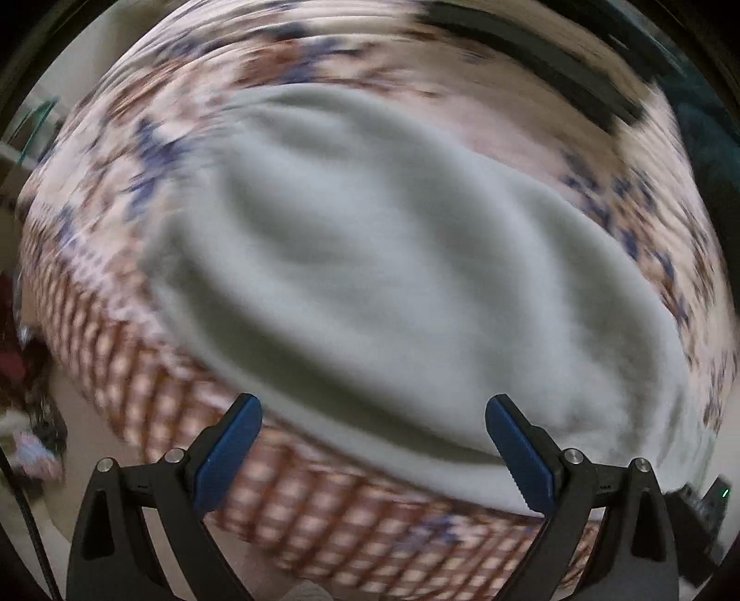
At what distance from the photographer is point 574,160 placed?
0.260 metres

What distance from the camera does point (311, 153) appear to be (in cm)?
20.9

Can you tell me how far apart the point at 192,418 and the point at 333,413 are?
0.423ft

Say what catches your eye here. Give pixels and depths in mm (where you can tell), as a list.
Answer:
- patterned cover (153,407): 193 mm
- dark garment (532,60)

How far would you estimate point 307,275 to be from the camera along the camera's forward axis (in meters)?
0.198

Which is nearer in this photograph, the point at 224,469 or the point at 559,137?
the point at 224,469

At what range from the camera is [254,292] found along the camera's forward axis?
0.629 feet

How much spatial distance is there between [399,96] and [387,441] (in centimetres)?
32.8

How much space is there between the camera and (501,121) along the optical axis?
24.3 centimetres

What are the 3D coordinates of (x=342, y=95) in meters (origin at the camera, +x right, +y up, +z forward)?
(-0.030, 0.200, 0.204)

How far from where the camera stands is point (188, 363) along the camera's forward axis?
20.4 centimetres

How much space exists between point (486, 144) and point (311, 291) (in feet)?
0.758

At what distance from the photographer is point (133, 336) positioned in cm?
19.8

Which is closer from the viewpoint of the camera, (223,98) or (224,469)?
(224,469)

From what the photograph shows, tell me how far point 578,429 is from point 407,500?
7.13 inches

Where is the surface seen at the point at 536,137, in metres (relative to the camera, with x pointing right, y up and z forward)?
(0.195, 0.210, 0.253)

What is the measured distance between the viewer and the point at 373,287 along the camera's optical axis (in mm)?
199
